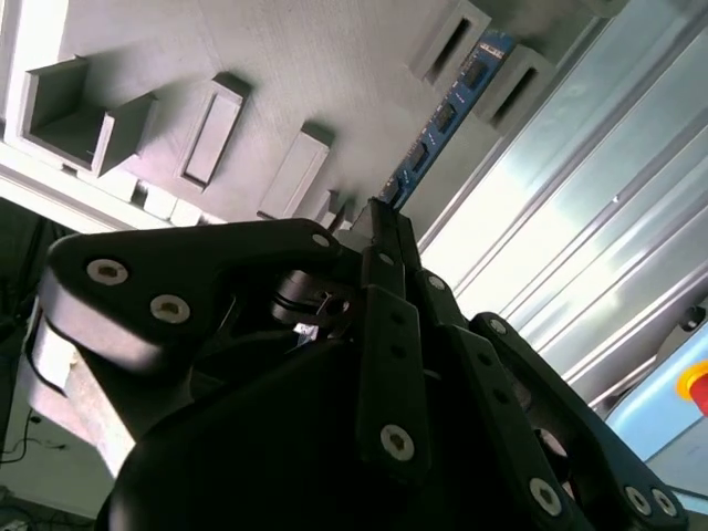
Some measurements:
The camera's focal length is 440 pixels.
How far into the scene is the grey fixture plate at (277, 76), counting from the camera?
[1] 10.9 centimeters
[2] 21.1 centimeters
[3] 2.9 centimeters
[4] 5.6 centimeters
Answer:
[2] 21.1 centimeters
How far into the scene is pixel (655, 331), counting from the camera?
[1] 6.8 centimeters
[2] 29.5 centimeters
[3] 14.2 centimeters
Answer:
[2] 29.5 centimeters
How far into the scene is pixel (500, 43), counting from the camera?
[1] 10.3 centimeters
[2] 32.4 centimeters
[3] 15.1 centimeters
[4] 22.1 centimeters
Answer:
[3] 15.1 centimeters
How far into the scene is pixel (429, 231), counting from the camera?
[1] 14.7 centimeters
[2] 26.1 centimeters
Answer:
[2] 26.1 centimeters
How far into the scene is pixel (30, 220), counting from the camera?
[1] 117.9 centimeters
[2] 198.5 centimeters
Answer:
[1] 117.9 centimeters
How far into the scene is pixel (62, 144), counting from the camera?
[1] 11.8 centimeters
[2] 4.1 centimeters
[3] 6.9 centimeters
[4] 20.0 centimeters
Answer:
[4] 20.0 centimeters
